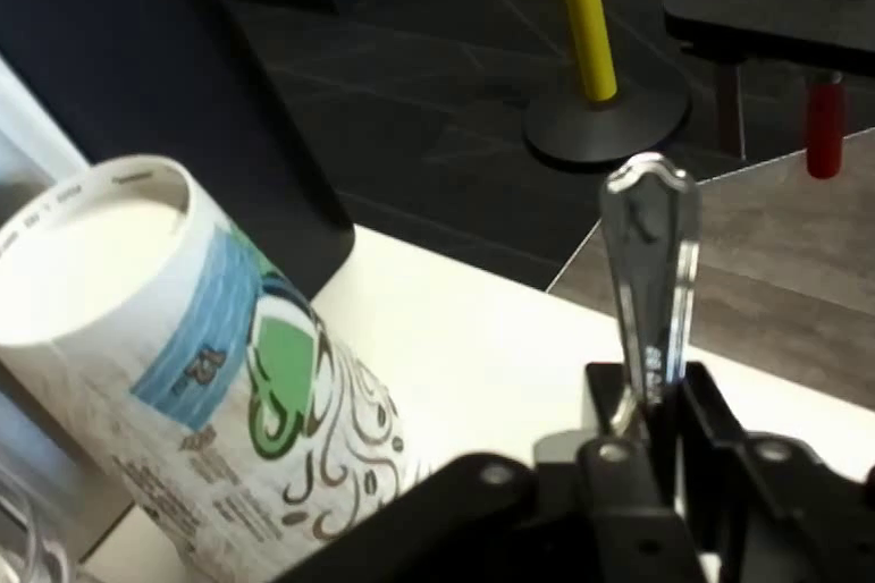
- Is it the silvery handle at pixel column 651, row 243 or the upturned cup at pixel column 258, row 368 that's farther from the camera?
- The upturned cup is deeper.
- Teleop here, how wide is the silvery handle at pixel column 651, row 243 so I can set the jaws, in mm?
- I'd estimate 16 mm.
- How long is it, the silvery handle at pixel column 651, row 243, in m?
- Around 0.050 m long.
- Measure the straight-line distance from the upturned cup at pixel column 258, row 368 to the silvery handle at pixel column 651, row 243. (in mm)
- ~104 mm
